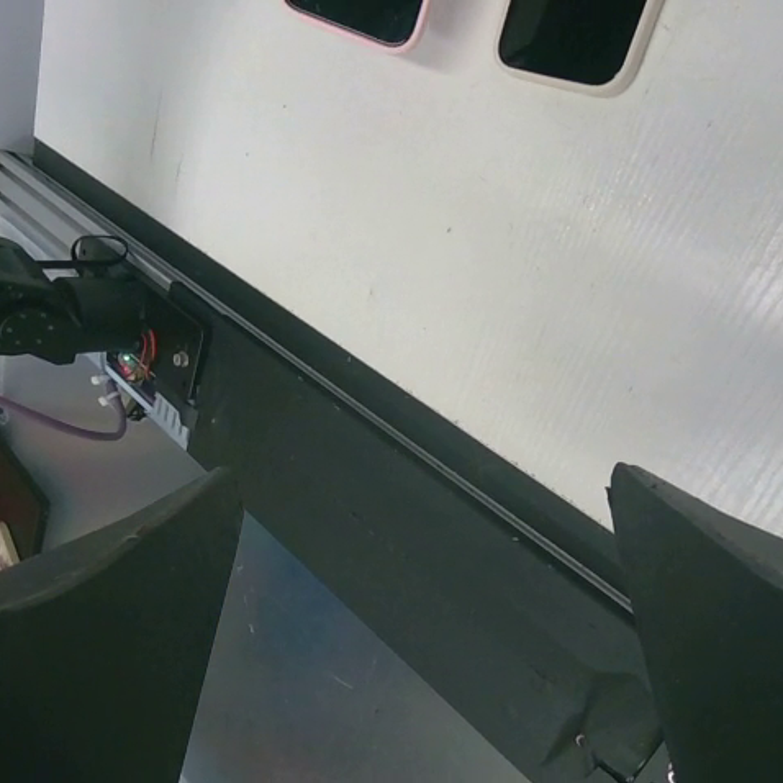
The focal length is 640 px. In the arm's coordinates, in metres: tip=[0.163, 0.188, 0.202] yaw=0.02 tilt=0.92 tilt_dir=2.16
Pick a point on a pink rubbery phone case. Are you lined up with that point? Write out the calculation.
Pink rubbery phone case: at (416, 33)
Where the gripper would land if lowered vertically: (663, 387)
Gap right in the image ≈ -0.120 m
Gap up in the image ≈ 0.175 m
Image right, in the arm's axes = (cos(yaw), sin(yaw)) = (cos(0.02), sin(0.02)) = (1.000, 0.020)
Image up, in the arm's axes = (-sin(yaw), cos(yaw)) = (-0.020, 1.000)
Move = gap right · image right + gap up · image up = -0.120 · (1.000, 0.020) + 0.175 · (-0.020, 1.000) = (-0.123, 0.173) m
Target = tip + move = (0.163, 0.188) + (-0.123, 0.173) = (0.040, 0.361) m
Distance to move = √((-0.123)² + 0.173²) = 0.212 m
Lined up (within 0.02 m)? 0.212 ≥ 0.02, so no
